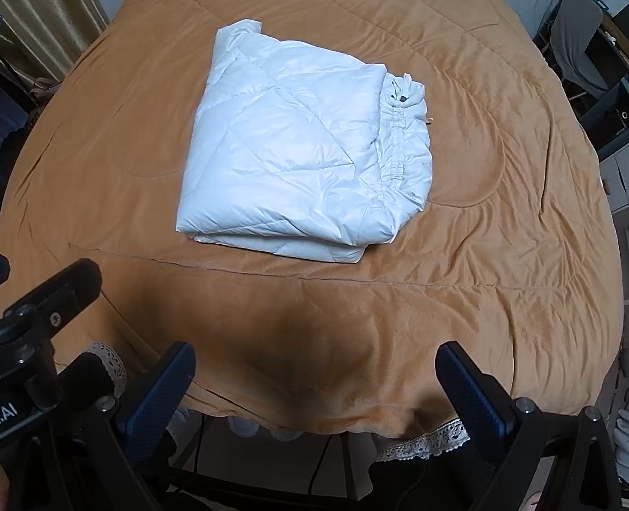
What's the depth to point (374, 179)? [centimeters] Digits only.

31.0

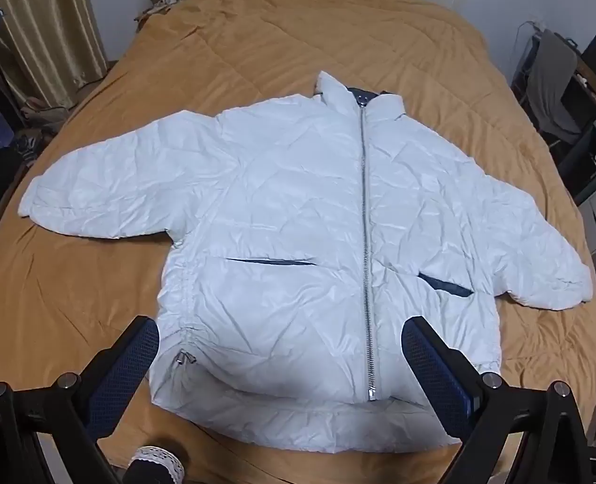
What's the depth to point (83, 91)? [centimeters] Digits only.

140.0

